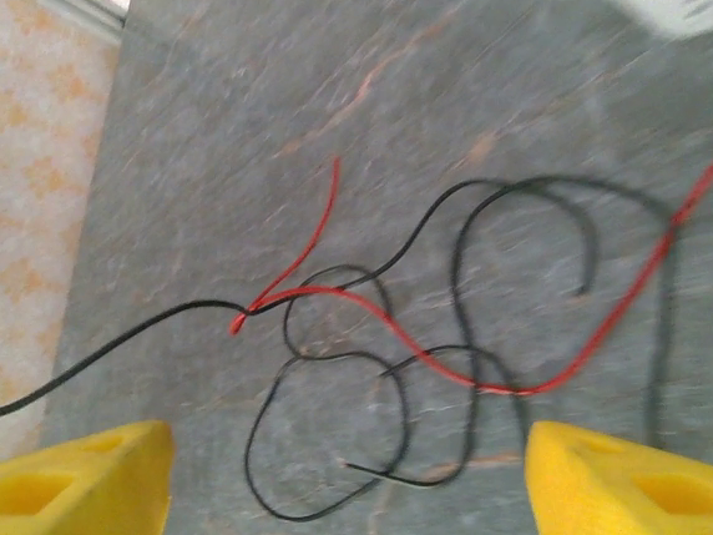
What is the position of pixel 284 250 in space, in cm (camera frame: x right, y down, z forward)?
(-5.4, -1.3, 36.9)

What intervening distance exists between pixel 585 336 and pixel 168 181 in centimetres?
42.4

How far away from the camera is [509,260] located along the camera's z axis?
259 mm

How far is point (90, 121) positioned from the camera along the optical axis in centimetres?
70.4

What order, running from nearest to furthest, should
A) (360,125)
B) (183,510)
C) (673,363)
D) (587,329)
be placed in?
(673,363) < (587,329) < (360,125) < (183,510)

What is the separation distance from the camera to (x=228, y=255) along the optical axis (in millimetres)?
410

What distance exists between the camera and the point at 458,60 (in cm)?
30.4

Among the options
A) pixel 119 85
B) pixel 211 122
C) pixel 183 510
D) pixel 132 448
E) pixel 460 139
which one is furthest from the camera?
pixel 119 85

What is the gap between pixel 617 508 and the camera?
0.211 feet

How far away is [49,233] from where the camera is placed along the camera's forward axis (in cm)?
65.7

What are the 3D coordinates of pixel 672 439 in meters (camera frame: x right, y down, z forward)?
(0.129, 0.070, 0.201)

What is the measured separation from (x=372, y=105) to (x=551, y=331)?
0.649ft

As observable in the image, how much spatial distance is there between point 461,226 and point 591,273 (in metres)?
0.07

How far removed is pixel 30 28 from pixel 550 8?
27.16 inches

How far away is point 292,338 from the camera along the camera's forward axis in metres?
0.35

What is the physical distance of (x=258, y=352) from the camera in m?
0.36

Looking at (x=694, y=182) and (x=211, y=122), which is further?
(x=211, y=122)

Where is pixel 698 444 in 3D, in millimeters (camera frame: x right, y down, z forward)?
(136, 70, 195)

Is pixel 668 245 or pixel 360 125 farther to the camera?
pixel 360 125

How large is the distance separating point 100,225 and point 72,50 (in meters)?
0.30

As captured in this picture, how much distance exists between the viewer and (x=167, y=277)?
1.519ft

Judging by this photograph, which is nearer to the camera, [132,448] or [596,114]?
[132,448]

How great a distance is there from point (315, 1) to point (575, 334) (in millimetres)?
339
